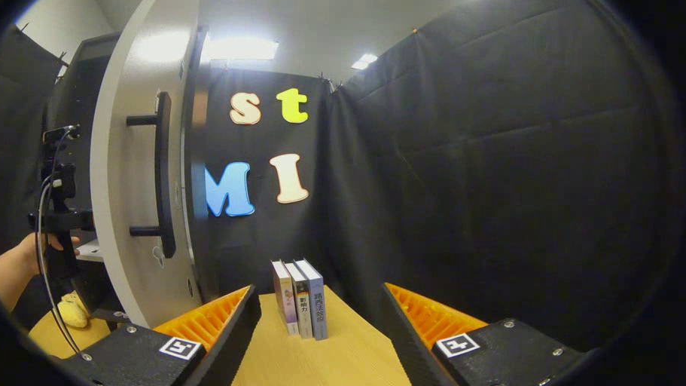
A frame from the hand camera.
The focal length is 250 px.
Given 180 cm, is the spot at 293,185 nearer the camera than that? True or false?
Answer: true
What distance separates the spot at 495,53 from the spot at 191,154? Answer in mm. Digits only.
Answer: 882
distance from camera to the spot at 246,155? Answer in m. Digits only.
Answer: 1.069
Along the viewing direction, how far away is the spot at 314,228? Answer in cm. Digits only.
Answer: 113.1
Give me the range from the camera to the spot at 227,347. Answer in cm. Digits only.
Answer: 7.7
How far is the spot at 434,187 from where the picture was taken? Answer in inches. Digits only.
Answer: 30.9
